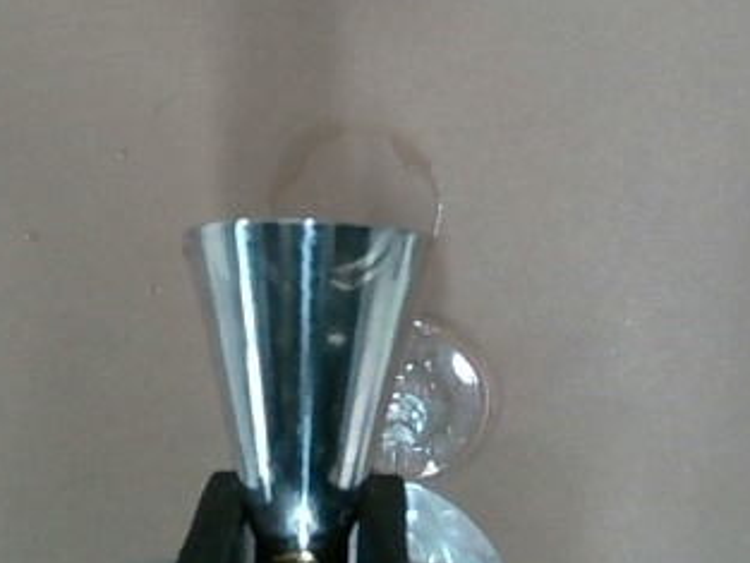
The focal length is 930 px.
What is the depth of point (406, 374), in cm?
35.5
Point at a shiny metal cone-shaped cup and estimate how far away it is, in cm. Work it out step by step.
Position in the image: (310, 298)
Edges: (279, 545), (309, 220)
Span in the image = sqrt((309 - 279)^2 + (545 - 220)^2) = 326 px
Real span ≈ 4.8 cm
Depth = focal length * real span / span in the image = 930 * 4.8 / 326 = 13.7 cm
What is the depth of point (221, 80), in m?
0.34
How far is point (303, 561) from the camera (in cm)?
13.5
